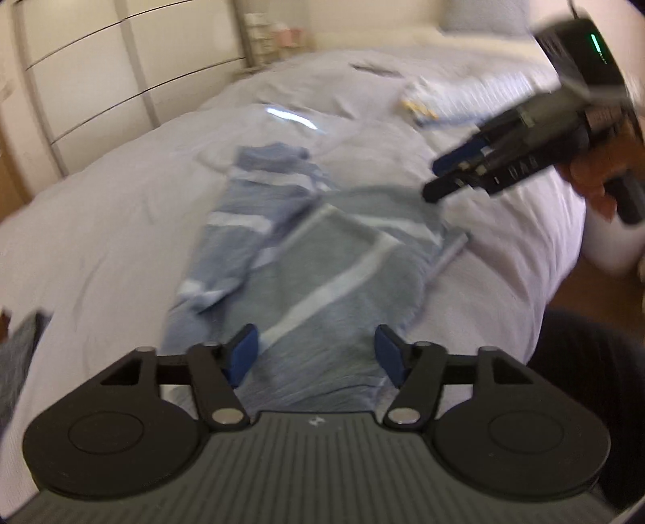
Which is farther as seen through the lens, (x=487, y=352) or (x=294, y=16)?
(x=294, y=16)

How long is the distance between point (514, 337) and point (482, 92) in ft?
2.027

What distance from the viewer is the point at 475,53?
2.746 ft

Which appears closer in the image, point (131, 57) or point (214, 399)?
point (214, 399)

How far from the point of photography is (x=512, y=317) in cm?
19.0

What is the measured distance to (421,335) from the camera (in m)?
0.186

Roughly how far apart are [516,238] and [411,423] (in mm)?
254

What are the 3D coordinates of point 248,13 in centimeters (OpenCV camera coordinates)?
(-55.1, -193.4, 166.6)

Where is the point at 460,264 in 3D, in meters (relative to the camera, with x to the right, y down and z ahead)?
(0.114, 0.000, 0.227)

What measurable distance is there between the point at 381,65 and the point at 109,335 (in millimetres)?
903

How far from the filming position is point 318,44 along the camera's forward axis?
1.586m

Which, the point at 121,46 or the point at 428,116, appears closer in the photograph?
the point at 428,116

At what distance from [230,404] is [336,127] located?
1.932ft

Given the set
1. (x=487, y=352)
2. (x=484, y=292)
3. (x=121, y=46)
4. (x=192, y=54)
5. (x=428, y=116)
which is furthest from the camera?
(x=192, y=54)

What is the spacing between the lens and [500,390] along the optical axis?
6.1cm

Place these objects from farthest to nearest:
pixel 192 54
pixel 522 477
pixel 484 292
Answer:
pixel 192 54 → pixel 484 292 → pixel 522 477

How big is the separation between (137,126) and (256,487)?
224.0 centimetres

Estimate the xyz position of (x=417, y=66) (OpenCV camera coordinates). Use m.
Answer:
(0.291, -0.592, 0.728)

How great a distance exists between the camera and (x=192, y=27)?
149.0cm

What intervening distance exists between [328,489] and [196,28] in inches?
95.86

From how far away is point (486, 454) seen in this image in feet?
0.138

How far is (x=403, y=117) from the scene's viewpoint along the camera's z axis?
57.0 centimetres

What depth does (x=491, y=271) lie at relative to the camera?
0.717 ft
